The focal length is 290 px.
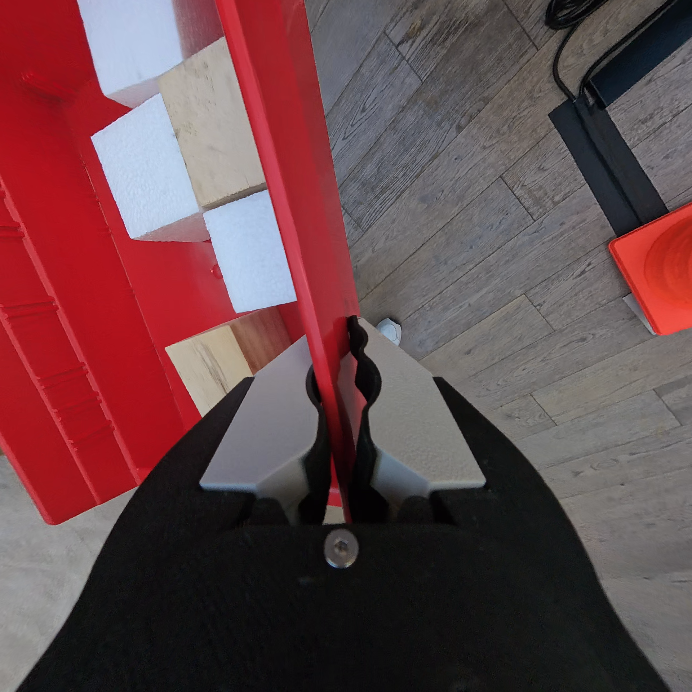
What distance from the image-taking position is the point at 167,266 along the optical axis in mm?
210

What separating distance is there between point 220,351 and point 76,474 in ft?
0.476

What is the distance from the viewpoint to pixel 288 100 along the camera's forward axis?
91mm

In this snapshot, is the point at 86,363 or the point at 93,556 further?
the point at 93,556

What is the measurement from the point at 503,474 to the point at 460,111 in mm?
1032

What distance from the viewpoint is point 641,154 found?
0.720m

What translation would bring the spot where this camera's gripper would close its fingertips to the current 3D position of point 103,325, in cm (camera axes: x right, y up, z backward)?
(-17.4, 0.2, -5.6)

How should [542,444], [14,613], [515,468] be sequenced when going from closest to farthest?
[515,468]
[14,613]
[542,444]

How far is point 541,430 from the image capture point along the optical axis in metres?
1.111

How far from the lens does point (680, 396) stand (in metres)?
0.909

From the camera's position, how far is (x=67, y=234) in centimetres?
19.2

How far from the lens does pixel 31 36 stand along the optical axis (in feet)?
0.511

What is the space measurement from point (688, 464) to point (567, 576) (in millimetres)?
1505

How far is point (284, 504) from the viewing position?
7.0cm

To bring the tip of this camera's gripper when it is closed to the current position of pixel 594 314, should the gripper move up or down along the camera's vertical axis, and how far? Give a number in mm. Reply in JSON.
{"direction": "up", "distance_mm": 84}

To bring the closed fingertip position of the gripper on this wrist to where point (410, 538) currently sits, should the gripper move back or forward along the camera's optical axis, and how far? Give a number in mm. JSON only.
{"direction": "back", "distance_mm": 102}

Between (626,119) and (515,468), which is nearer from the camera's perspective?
(515,468)

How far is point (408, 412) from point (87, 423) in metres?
0.234

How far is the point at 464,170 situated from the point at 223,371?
3.158ft

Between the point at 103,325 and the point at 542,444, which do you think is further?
the point at 542,444

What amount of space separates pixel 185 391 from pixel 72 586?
881mm

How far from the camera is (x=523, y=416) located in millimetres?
1112

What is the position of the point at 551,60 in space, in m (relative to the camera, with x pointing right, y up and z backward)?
(0.497, 0.692, -0.702)

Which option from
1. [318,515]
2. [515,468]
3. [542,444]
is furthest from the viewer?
[542,444]

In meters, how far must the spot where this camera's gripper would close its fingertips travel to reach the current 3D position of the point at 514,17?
1.024

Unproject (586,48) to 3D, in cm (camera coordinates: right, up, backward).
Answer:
(56.2, 69.4, -67.7)

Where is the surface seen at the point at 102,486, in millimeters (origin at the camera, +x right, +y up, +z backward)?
(-173, -100, -206)
